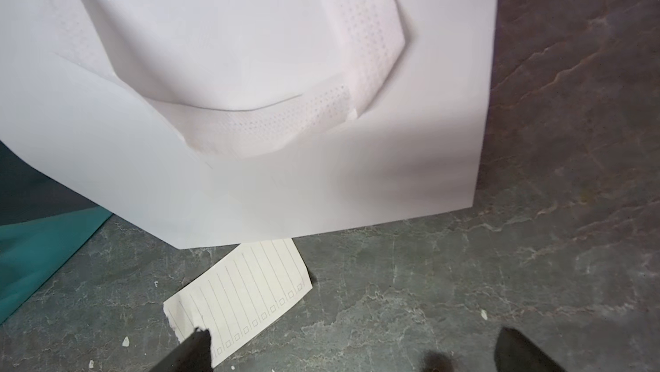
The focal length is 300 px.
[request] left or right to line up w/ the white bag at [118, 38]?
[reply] Left
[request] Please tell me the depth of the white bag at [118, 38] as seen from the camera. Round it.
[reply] Around 12 cm
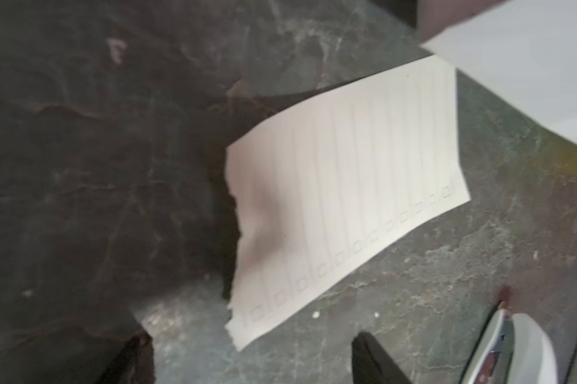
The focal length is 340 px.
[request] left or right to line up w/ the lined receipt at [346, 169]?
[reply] Right
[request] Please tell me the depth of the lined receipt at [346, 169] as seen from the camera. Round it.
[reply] Around 13 cm
